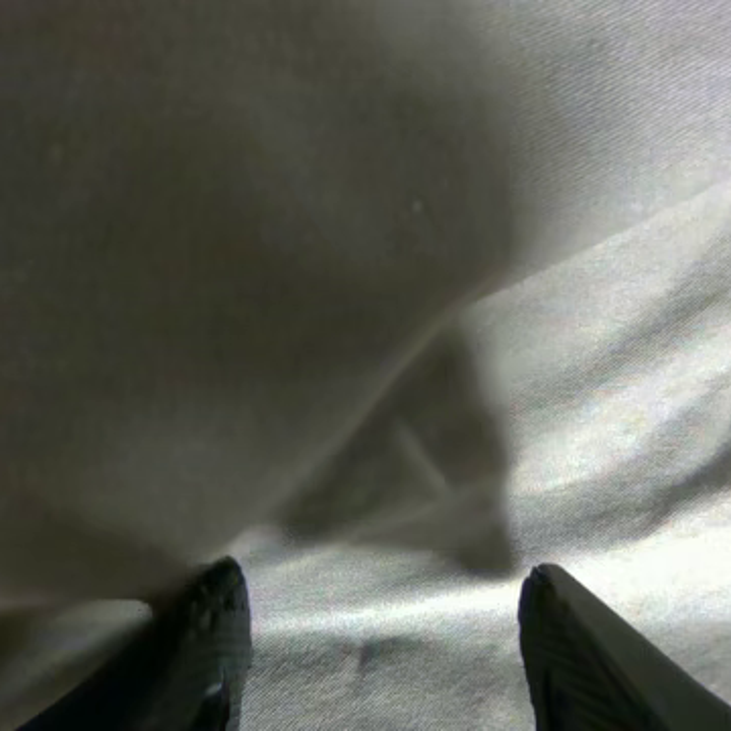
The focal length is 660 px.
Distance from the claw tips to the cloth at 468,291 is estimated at 5 centimeters.
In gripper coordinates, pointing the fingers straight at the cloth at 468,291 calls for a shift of 1 centimeter right and 4 centimeters up.
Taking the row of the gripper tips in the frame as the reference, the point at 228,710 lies below it.
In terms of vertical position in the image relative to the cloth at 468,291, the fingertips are further down.
